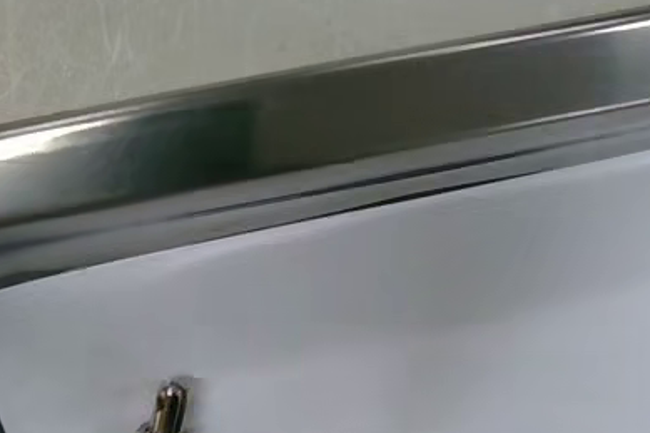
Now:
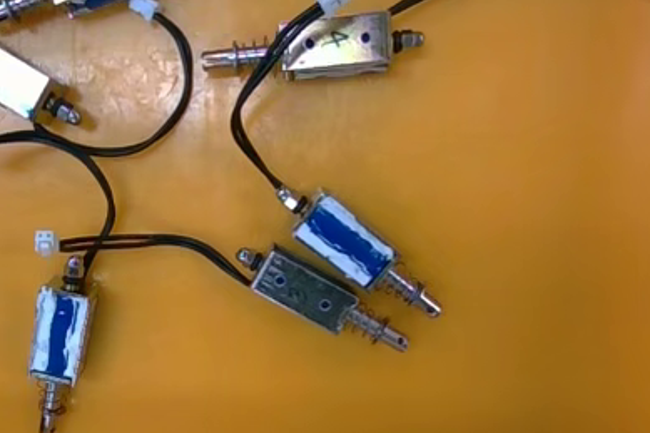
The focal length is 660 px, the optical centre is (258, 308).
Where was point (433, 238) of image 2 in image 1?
out of view
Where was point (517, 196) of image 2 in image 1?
out of view
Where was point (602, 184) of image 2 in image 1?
out of view
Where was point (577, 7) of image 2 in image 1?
out of view
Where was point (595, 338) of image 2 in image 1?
out of view
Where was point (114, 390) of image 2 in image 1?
out of view
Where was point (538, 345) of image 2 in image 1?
out of view
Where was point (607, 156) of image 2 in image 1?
out of view
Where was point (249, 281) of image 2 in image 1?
out of view
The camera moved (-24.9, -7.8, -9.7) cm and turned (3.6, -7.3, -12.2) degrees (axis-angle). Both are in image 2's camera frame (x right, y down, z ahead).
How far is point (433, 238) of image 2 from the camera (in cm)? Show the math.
Match in image 1: out of view, so can't triangulate
Estimated depth: about 20.2 cm
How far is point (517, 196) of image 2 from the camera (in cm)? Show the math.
Match in image 1: out of view, so can't triangulate
Estimated depth: about 19.9 cm
